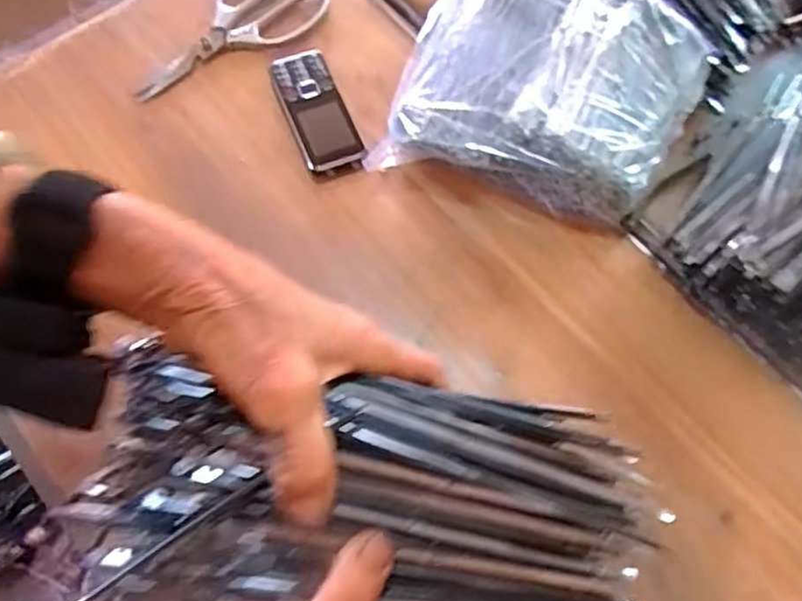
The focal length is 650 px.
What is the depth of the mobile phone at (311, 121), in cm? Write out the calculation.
Opposite edges: (291, 54), (343, 172)
Actual span across the line of sight ≈ 11.2 cm
Span in the image = √((343 − 291)² + (172 − 54)²) = 129 px
Depth = focal length × actual span / span in the image = 650 × 11.2 / 129 = 56.4 cm
